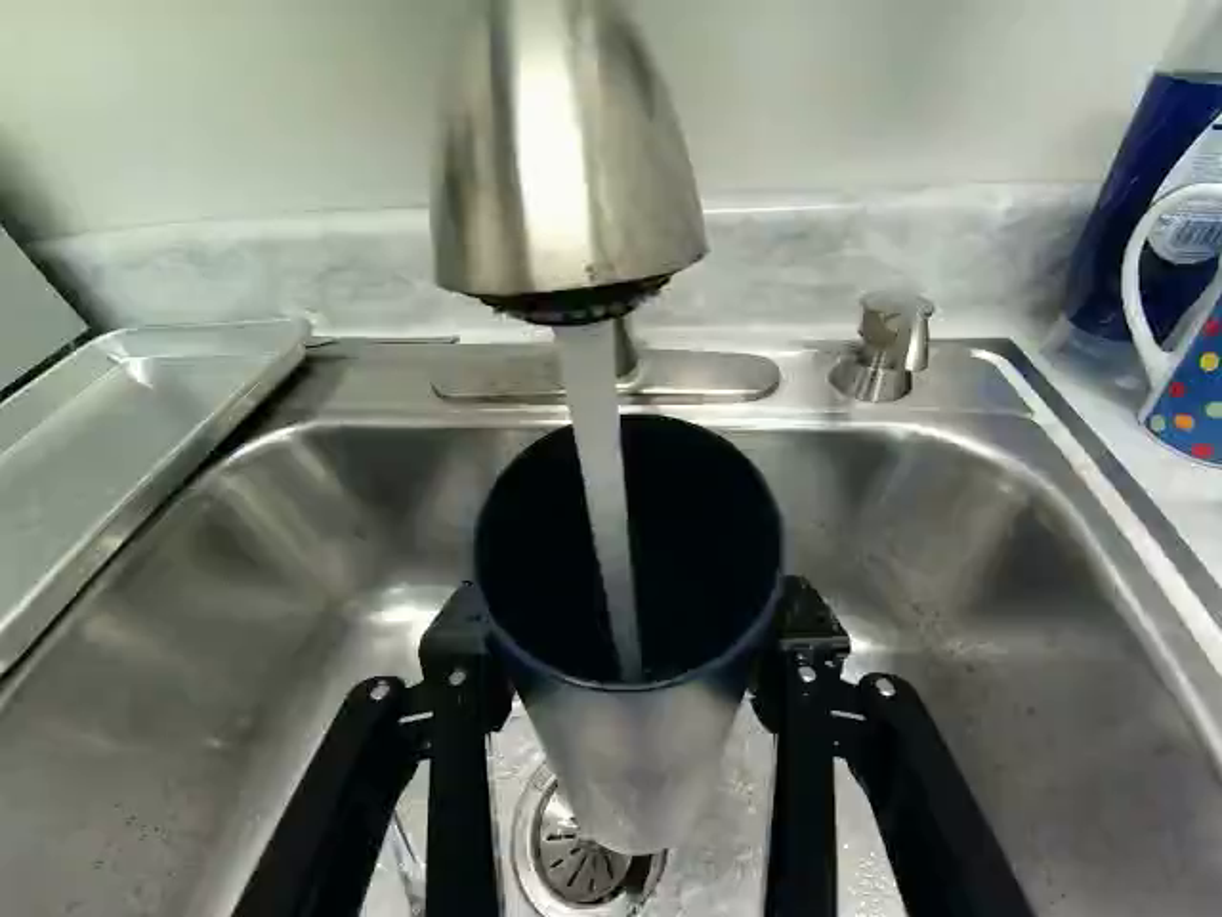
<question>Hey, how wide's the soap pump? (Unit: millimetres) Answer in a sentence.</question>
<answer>From the image, the width of the soap pump is estimated at 44 millimetres.</answer>
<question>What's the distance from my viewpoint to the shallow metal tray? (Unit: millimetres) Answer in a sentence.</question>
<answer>The camera sees the shallow metal tray at a depth of 354 millimetres.</answer>
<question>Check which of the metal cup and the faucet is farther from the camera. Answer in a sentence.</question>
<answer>Checking the metal cup against the faucet, the farther from the camera turns out to be the metal cup.</answer>
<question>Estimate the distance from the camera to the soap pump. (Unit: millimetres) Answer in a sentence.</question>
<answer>The soap pump appears at a camera distance of 289 millimetres.</answer>
